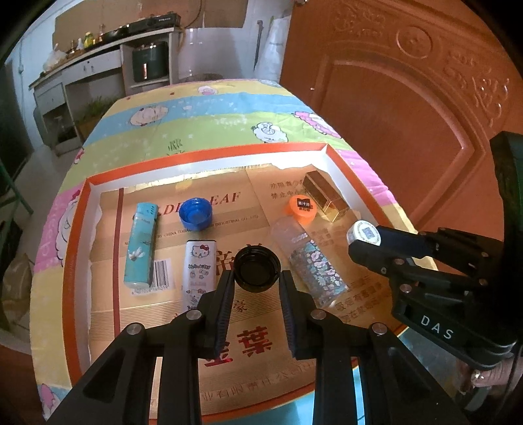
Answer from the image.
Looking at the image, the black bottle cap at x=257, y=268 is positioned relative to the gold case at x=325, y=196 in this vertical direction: down.
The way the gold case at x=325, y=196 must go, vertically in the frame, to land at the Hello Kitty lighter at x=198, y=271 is down.
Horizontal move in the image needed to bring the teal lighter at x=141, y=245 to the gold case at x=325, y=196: right.
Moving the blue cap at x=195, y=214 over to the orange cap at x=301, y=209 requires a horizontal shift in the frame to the right.
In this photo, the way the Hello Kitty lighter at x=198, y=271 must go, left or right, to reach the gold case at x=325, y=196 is right.
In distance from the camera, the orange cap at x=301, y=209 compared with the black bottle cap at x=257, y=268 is farther.
